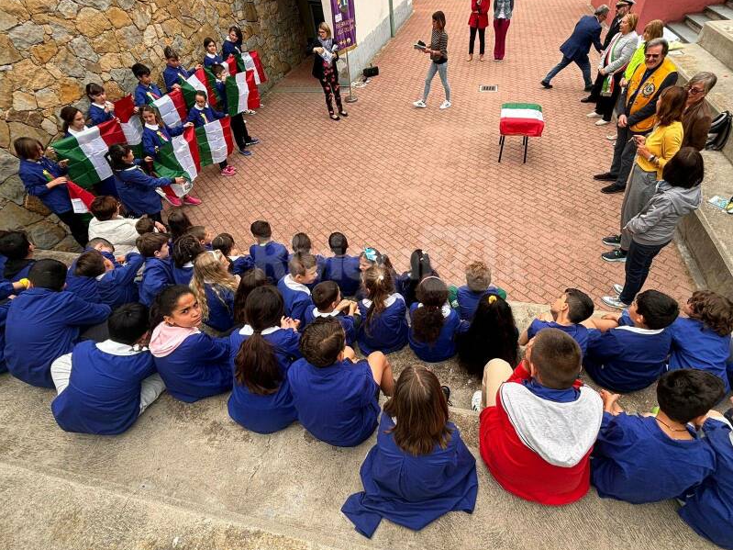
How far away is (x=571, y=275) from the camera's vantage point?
483 centimetres

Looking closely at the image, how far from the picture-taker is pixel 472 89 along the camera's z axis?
9.47 m

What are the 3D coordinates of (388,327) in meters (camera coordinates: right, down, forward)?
(0.19, 0.42, 3.41)

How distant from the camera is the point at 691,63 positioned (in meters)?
7.54

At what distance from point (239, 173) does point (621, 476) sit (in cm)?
723

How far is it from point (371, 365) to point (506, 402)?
108 centimetres

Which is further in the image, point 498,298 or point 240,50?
point 240,50

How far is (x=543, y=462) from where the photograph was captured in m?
2.16

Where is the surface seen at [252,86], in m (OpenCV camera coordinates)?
(-2.24, -3.78, 8.35)

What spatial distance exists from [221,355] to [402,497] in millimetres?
1690

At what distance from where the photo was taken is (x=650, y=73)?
4894mm

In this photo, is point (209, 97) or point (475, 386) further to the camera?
point (209, 97)

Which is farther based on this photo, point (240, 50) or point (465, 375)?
point (240, 50)

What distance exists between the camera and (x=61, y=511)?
9.07 feet

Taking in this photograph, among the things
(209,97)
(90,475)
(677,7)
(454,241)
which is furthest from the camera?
(677,7)

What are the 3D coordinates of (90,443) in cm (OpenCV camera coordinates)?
(-201, 123, 330)

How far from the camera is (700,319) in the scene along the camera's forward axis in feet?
9.10

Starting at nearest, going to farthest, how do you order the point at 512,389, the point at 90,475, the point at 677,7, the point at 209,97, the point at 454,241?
the point at 512,389
the point at 90,475
the point at 454,241
the point at 209,97
the point at 677,7

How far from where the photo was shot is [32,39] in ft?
17.7

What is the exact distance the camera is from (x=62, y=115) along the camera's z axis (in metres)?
5.54

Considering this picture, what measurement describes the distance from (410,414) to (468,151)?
6.24 m

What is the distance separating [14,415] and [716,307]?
5.28 meters

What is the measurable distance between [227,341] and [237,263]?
3.74ft
